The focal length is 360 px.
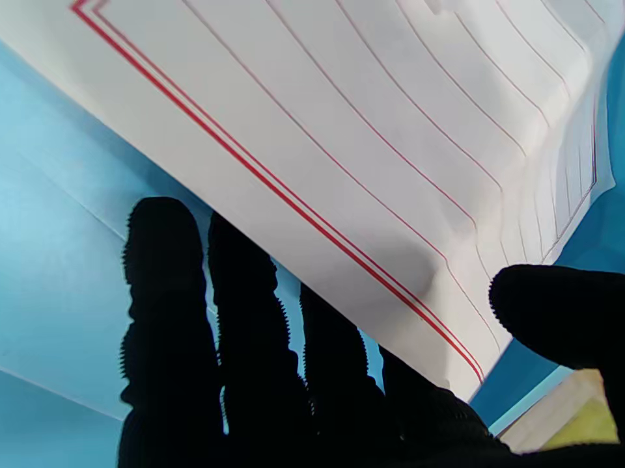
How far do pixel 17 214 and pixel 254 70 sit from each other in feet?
0.242

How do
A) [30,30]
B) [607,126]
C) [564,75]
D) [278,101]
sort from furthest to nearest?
[607,126]
[564,75]
[278,101]
[30,30]

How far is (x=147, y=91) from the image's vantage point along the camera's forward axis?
0.093 meters

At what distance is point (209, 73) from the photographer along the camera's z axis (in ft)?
0.314

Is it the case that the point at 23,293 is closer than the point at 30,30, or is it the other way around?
the point at 30,30

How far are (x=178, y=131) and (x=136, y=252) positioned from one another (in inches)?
1.38

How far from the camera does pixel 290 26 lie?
97 millimetres

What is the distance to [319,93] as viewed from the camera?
0.353ft

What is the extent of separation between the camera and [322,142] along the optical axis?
0.113 m

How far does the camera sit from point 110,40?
0.282ft

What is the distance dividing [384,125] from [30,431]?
0.166 meters

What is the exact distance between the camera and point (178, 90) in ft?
0.311

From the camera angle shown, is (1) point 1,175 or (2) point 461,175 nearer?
(1) point 1,175

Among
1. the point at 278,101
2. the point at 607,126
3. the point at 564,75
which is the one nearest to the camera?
the point at 278,101

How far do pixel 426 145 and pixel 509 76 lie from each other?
4.0cm

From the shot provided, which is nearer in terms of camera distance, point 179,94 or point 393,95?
point 179,94

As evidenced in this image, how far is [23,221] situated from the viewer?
0.333 feet

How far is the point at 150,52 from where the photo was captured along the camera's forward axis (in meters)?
0.089

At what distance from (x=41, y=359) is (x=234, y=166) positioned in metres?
0.092

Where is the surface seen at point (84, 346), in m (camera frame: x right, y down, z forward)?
(-0.077, 0.038, 0.128)

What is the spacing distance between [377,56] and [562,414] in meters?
0.476

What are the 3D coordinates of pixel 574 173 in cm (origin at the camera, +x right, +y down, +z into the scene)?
(14.4, -3.3, 18.3)

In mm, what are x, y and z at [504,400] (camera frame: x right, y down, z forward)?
(115, 99, 204)
